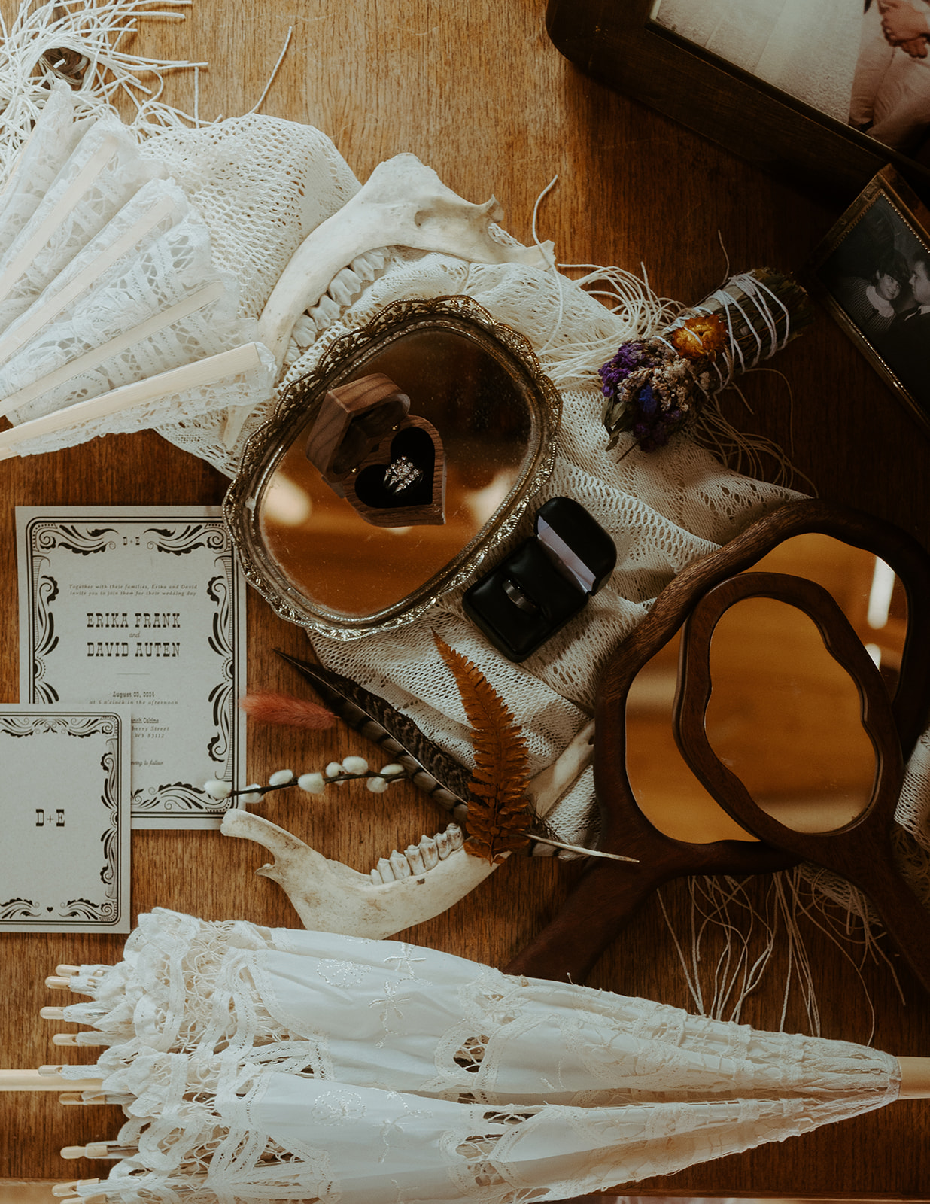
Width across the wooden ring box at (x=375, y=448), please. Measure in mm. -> 60 mm
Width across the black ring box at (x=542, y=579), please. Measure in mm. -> 48 mm
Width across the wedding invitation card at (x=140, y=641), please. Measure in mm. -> 137 mm
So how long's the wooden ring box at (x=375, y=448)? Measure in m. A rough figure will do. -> 0.09 m
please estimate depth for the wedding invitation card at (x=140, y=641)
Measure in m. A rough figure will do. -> 0.56 m
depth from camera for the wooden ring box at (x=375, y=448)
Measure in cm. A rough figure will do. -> 51 cm
